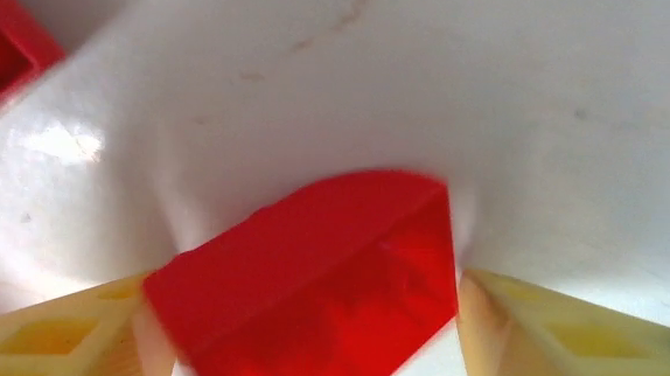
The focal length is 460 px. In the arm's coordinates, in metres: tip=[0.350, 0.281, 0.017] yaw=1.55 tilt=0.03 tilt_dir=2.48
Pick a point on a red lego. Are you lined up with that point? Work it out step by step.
Red lego: at (315, 248)
Spot straight below the gripper: (319, 293)
Error right in the image ≈ -0.001 m
Error up in the image ≈ 0.021 m
Image right, in the arm's axes = (cos(yaw), sin(yaw)) = (cos(1.55), sin(1.55)) = (0.021, 1.000)
Image up, in the arm's axes = (-sin(yaw), cos(yaw)) = (-1.000, 0.021)
Move = error right * image right + error up * image up = -0.001 * (0.021, 1.000) + 0.021 * (-1.000, 0.021) = (-0.021, -0.001) m
Target = tip + move = (0.350, 0.281) + (-0.021, -0.001) = (0.329, 0.280) m
Distance to move = sqrt((-0.021)^2 + (-0.001)^2) = 0.021 m
Lined up (within 0.02 m)? 0.021 >= 0.02, so no
